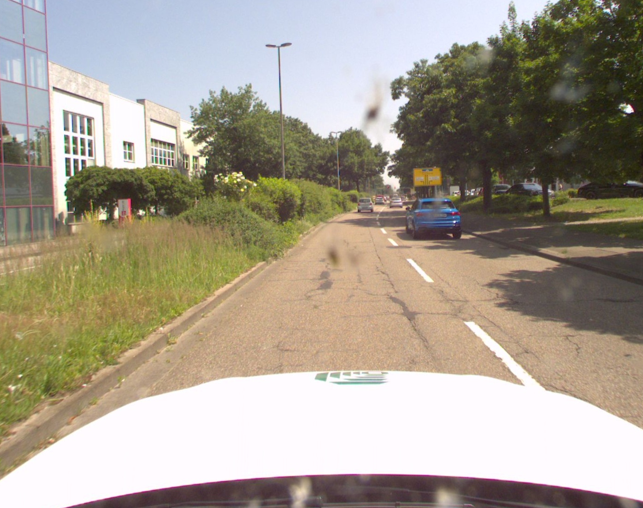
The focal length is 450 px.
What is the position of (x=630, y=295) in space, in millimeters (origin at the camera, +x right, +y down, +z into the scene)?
(4666, 618, 6677)

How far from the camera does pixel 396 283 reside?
8.09 metres

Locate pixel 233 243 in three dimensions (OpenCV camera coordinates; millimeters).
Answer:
(-1848, -238, 9765)

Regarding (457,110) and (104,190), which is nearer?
(457,110)

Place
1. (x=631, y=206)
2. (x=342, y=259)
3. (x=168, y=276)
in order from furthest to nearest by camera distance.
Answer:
(x=631, y=206)
(x=342, y=259)
(x=168, y=276)

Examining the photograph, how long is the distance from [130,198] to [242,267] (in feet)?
107

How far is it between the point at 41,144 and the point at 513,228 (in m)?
26.4

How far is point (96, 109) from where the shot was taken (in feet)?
139

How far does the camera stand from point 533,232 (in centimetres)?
1569

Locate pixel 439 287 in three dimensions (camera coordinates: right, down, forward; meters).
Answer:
(2.05, 0.55, 7.80)

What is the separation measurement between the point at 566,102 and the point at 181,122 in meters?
53.3

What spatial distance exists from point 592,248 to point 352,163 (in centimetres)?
6296

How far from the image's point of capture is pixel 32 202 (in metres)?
26.4

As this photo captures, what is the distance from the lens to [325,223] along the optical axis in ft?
89.4

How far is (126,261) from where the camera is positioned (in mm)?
6931

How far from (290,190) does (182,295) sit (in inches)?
572

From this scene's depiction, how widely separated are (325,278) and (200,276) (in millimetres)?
2434

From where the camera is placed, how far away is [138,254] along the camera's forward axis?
7.85 meters

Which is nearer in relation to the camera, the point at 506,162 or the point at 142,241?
the point at 142,241

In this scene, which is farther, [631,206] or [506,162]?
[506,162]

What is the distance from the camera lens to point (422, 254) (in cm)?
1233

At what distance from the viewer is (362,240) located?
651 inches

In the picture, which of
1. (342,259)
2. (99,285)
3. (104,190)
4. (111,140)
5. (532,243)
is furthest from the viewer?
(111,140)
